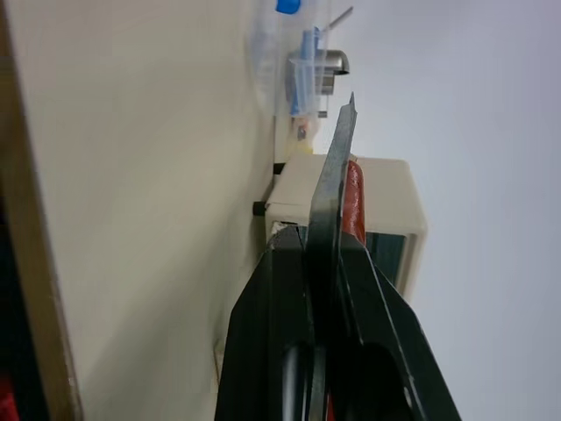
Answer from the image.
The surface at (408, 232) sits 0.353 m from the camera.
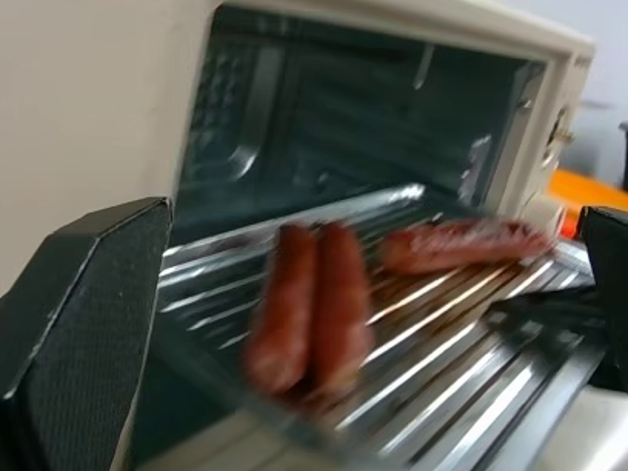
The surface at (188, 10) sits 0.131 m from the camera.
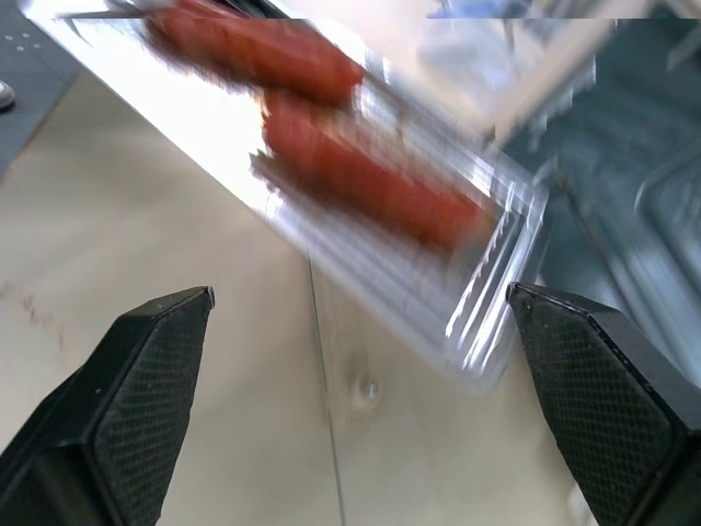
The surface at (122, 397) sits 0.061 m from the camera.
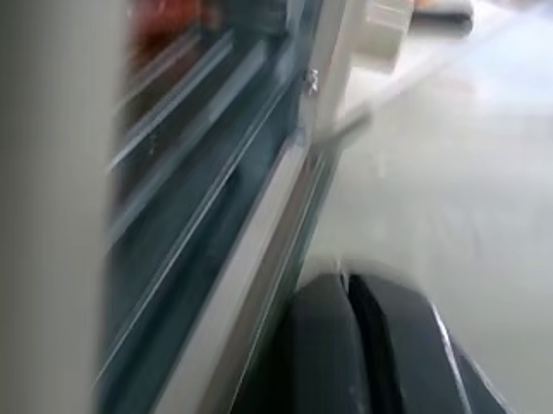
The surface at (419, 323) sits 0.073 m from the camera.
